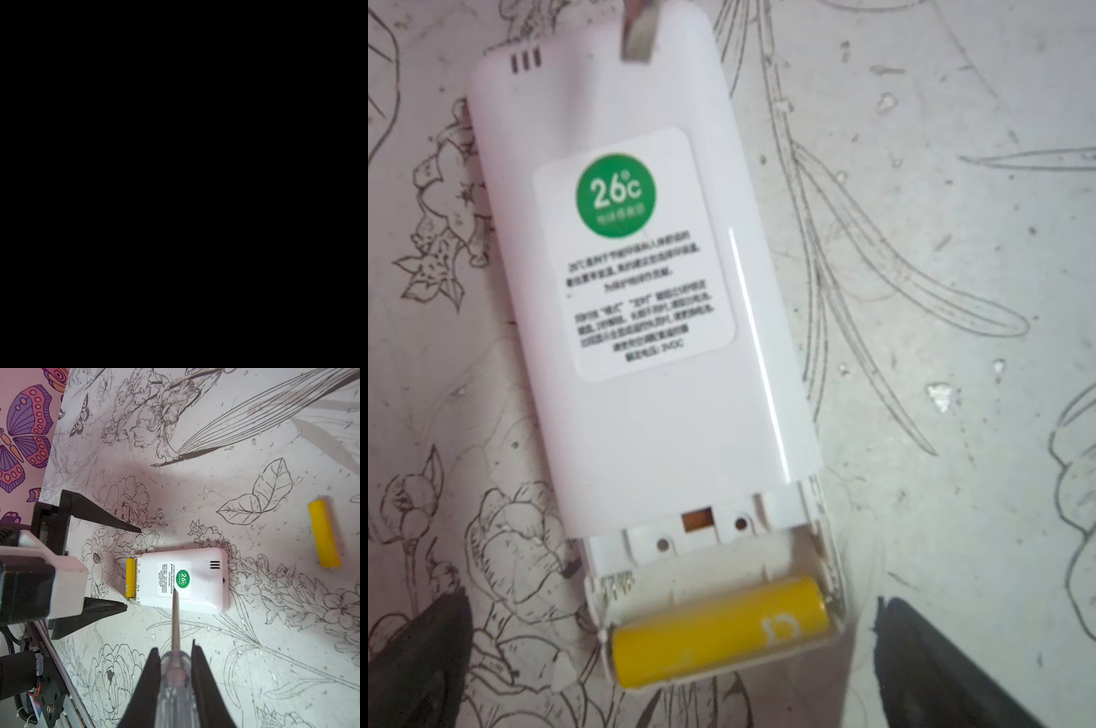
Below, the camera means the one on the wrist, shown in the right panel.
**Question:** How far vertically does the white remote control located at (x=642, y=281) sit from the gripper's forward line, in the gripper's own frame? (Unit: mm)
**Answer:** 60 mm up

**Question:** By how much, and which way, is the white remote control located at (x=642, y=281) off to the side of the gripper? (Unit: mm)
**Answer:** 4 mm left

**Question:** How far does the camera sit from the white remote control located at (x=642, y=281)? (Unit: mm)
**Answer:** About 93 mm

